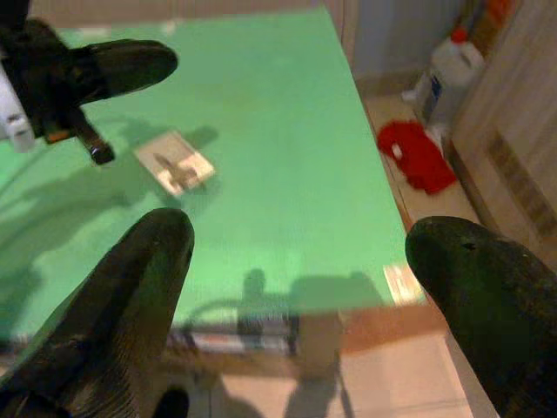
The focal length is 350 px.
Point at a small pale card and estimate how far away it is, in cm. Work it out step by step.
Position in the image: (177, 162)
Edges: (156, 180), (191, 145)
Apparent size = sqrt((191 - 156)**2 + (180 - 145)**2) = 49 px
Actual size ~ 5.2 cm
Distance from the camera = focal length * actual size / apparent size = 350 * 5.2 / 49 = 37.1 cm
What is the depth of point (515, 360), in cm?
6.5
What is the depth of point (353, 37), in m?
0.991
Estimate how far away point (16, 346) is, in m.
0.259
